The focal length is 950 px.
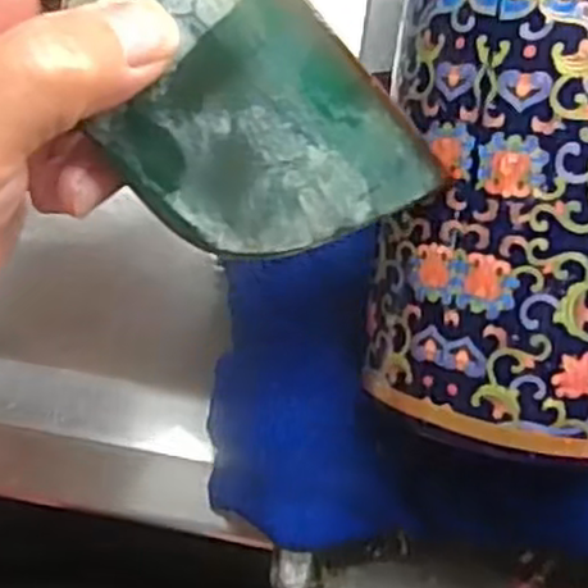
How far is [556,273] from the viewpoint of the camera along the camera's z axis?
8.48 inches

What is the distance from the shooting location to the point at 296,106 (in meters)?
0.212

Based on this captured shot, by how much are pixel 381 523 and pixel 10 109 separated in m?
0.160

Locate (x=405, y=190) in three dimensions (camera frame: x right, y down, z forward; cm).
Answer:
(2.5, -2.4, 21.9)

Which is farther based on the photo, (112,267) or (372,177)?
(112,267)

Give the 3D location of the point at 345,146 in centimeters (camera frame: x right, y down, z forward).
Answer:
(1.2, -3.4, 21.5)

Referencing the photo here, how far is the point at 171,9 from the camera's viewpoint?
20.4 centimetres

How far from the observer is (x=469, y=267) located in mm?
221

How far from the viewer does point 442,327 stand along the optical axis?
227 millimetres

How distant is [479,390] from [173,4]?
112 millimetres

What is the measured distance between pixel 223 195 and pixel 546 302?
7.7 centimetres

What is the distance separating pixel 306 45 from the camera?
8.23 inches

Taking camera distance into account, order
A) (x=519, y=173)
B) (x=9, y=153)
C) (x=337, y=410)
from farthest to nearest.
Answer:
(x=337, y=410) → (x=519, y=173) → (x=9, y=153)

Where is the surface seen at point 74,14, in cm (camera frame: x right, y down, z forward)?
(-4.5, -5.8, 19.0)

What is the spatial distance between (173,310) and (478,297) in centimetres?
14.4

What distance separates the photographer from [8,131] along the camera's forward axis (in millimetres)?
183

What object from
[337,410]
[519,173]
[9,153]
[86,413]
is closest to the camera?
[9,153]

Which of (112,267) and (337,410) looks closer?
(337,410)

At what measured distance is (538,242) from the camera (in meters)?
0.215

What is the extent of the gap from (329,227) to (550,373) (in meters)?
0.060

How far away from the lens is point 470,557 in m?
0.307

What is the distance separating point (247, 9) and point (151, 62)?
25mm
